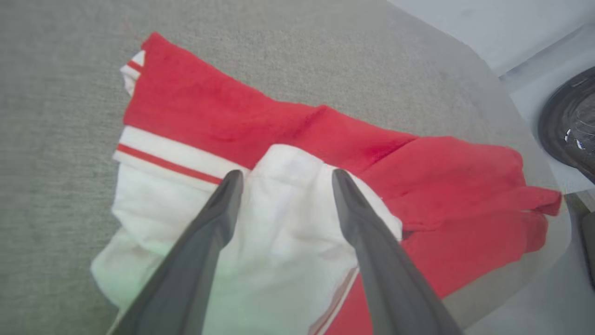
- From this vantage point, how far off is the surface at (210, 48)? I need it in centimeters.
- That's 17.0 centimeters.
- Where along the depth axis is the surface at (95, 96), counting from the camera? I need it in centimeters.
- Around 12.3 centimeters.
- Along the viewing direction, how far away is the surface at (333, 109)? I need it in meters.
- That's 0.182 meters.
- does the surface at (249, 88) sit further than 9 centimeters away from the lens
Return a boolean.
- true
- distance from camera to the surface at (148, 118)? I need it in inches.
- Looks like 5.2 inches.
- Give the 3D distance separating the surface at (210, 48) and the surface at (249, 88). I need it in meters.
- Estimated: 0.044 meters.
